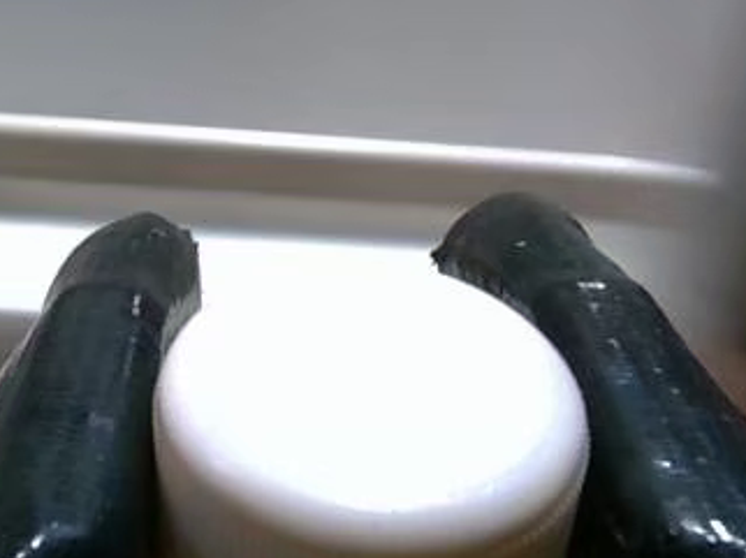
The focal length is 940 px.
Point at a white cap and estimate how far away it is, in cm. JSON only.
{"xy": [371, 438], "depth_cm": 6.1}
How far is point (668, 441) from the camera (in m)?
0.061
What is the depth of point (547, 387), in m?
0.064
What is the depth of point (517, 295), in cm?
7.8
